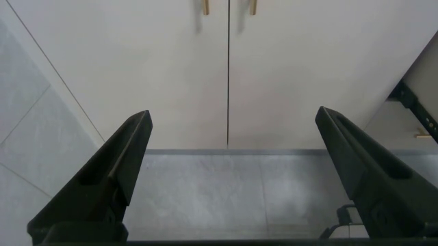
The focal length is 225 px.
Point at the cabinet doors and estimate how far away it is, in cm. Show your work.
Pixel: (273, 61)
Endpoints: (230, 74), (404, 74)
Apparent size = 404 - 230 = 174 px
Physical size ~ 41.8 cm
Depth = focal length * physical size / apparent size = 225 * 41.8 / 174 = 54.1 cm
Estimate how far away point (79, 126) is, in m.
0.673
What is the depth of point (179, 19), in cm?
42.6
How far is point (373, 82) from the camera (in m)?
0.552
